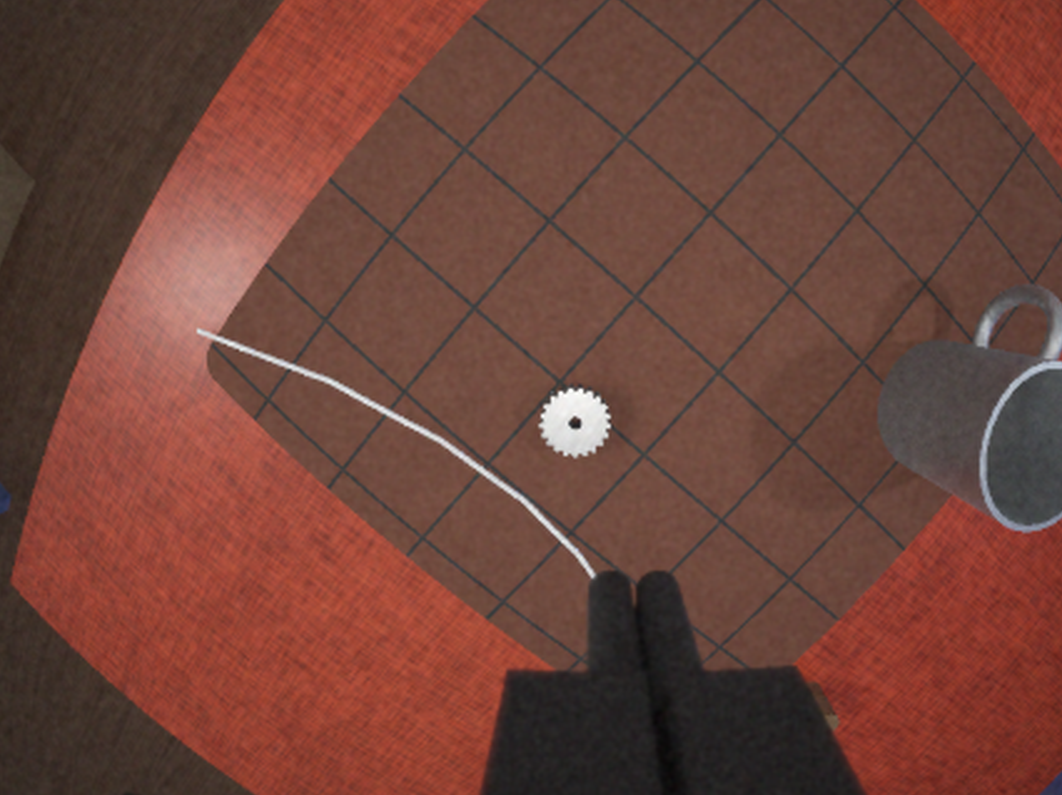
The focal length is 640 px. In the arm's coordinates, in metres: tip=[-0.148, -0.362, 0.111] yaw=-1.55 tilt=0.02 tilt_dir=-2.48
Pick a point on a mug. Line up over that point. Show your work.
Mug: at (1030, 432)
Going straight down, the gripper lands at: (602, 416)
Gap right in the image ~ 0.228 m
Gap up in the image ~ -0.001 m
Image right, in the arm's axes = (cos(yaw), sin(yaw)) = (cos(-1.55), sin(-1.55)) = (0.021, -1.000)
Image up, in the arm's axes = (-sin(yaw), cos(yaw)) = (1.000, 0.021)
Move = gap right * image right + gap up * image up = 0.228 * (0.021, -1.000) + (-0.001) * (1.000, 0.021) = (0.004, -0.228) m
Goal = tip + move = (-0.148, -0.362) + (0.004, -0.228) = (-0.144, -0.590) m
Distance to move = sqrt(0.004**2 + (-0.228)**2) = 0.228 m
Lined up already (within 0.02 m)? 0.228 >= 0.02, so no
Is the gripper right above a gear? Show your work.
Gear: at (574, 432)
Going straight down, the gripper lands at: (602, 416)
Gap right in the image ~ -0.013 m
Gap up in the image ~ -0.008 m
Image right, in the arm's axes = (cos(yaw), sin(yaw)) = (cos(-1.55), sin(-1.55)) = (0.021, -1.000)
Image up, in the arm's axes = (-sin(yaw), cos(yaw)) = (1.000, 0.021)
Move = gap right * image right + gap up * image up = -0.013 * (0.021, -1.000) + (-0.008) * (1.000, 0.021) = (-0.008, 0.013) m
Goal = tip + move = (-0.148, -0.362) + (-0.008, 0.013) = (-0.156, -0.349) m
Distance to move = sqrt((-0.008)**2 + 0.013**2) = 0.015 m
Lined up (within 0.02 m)? 0.015 < 0.02, so yes
